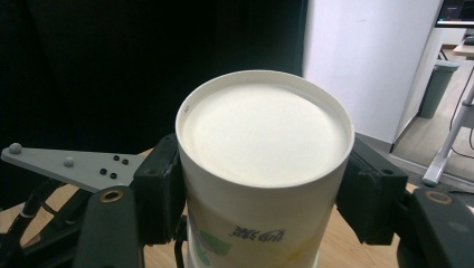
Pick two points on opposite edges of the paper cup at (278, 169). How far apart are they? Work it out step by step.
Physical size ≈ 4.6 cm
Edges: (183, 169), (343, 169)
Apparent size = 343 - 183 = 160 px
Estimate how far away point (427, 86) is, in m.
1.98
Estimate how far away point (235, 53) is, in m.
1.52
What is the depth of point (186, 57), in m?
1.33
